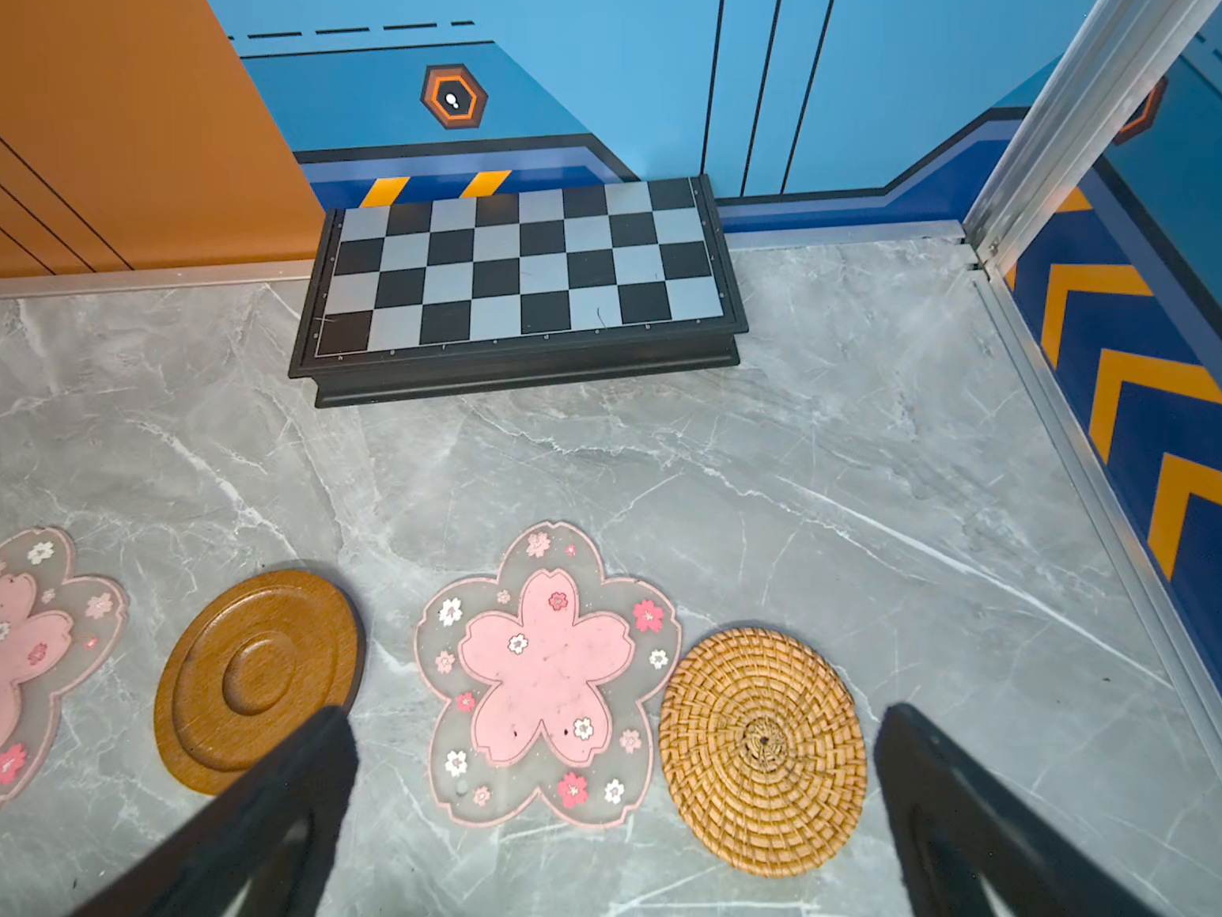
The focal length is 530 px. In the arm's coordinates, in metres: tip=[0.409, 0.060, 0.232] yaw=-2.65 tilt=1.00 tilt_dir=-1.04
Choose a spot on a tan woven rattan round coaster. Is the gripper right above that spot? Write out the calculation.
Tan woven rattan round coaster: at (761, 740)
Going straight down, the gripper lands at: (627, 753)
Gap right in the picture ≈ 0.071 m
Gap up in the picture ≈ 0.005 m
Picture right, in the arm's axes = (cos(yaw), sin(yaw)) = (cos(-2.65), sin(-2.65)) = (-0.882, -0.472)
Picture up, in the arm's axes = (-sin(yaw), cos(yaw)) = (0.472, -0.882)
Move = gap right × picture right + gap up × picture up = 0.071 × (-0.882, -0.472) + 0.005 × (0.472, -0.882) = (-0.060, -0.038) m
Target = tip + move = (0.409, 0.060) + (-0.060, -0.038) = (0.349, 0.022) m
Length of the move = √((-0.060)² + (-0.038)²) = 0.071 m
Lined up (within 0.02 m)? 0.071 ≥ 0.02, so no
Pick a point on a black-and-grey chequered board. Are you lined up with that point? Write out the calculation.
Black-and-grey chequered board: at (603, 255)
Going straight down, the gripper lands at: (627, 753)
Gap right in the picture ≈ -0.013 m
Gap up in the picture ≈ 0.306 m
Picture right, in the arm's axes = (cos(yaw), sin(yaw)) = (cos(-2.65), sin(-2.65)) = (-0.882, -0.472)
Picture up, in the arm's axes = (-sin(yaw), cos(yaw)) = (0.472, -0.882)
Move = gap right × picture right + gap up × picture up = -0.013 × (-0.882, -0.472) + 0.306 × (0.472, -0.882) = (0.156, -0.264) m
Target = tip + move = (0.409, 0.060) + (0.156, -0.264) = (0.565, -0.204) m
Length of the move = √(0.156² + (-0.264)²) = 0.307 m
Lined up (within 0.02 m)? 0.307 ≥ 0.02, so no
